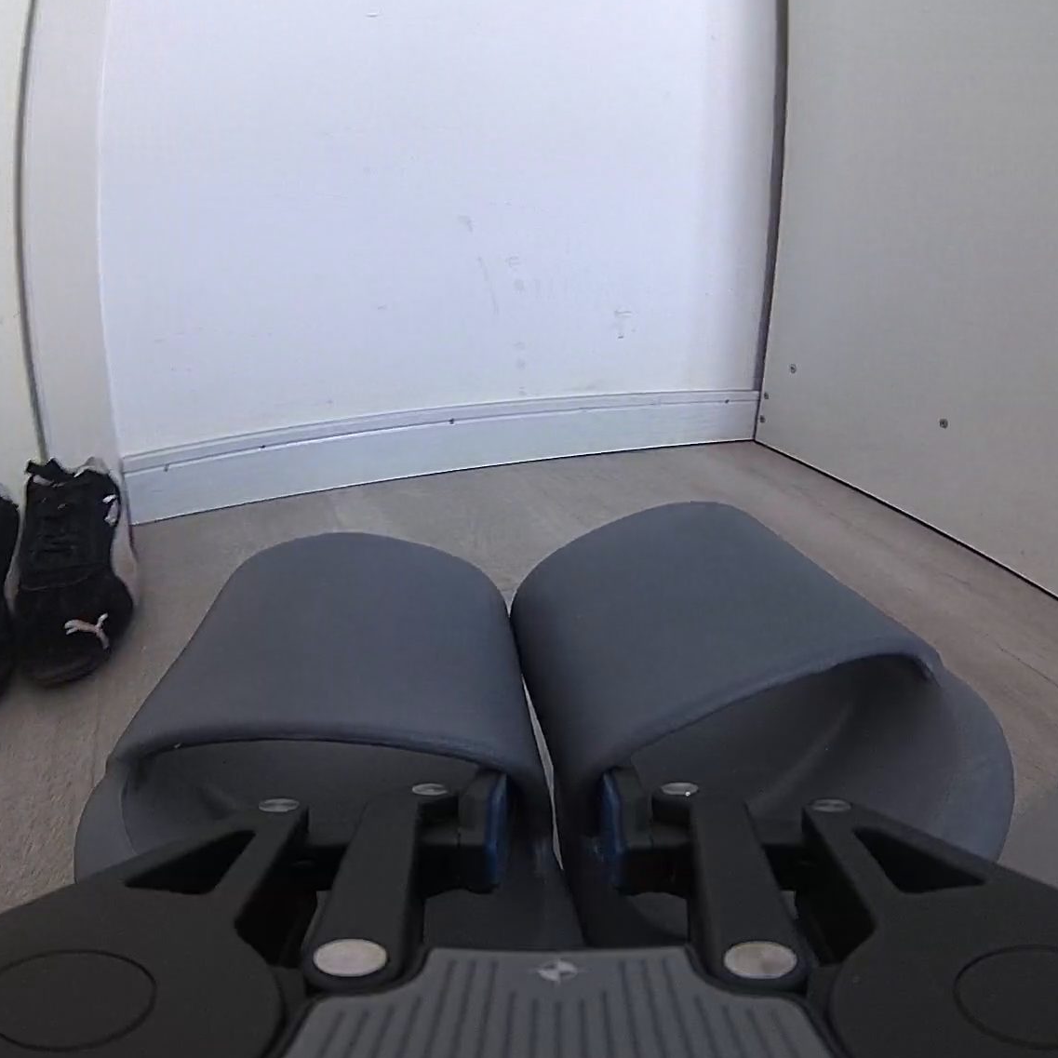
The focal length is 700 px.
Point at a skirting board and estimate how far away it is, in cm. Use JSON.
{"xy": [326, 456], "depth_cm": 63.8}
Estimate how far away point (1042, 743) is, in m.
0.34
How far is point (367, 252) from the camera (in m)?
0.58
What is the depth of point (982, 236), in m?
0.49
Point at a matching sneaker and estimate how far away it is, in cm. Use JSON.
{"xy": [73, 577], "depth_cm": 38.9}
